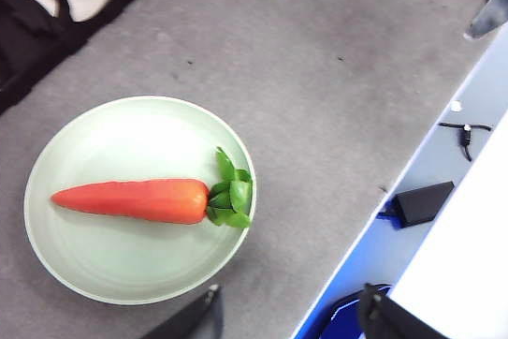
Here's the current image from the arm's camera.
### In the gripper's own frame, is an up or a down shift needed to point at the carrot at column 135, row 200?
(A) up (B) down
B

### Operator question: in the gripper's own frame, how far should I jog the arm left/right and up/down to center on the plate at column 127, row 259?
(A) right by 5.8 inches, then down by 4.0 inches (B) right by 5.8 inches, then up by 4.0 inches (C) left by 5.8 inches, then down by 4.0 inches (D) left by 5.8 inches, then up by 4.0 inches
C

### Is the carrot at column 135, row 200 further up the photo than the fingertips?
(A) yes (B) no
A

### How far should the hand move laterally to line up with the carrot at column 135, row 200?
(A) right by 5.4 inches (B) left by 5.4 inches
B

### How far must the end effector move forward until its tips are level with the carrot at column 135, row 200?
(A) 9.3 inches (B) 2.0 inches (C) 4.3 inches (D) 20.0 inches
A

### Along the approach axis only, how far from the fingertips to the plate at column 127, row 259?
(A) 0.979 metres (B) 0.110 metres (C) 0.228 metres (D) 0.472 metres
C

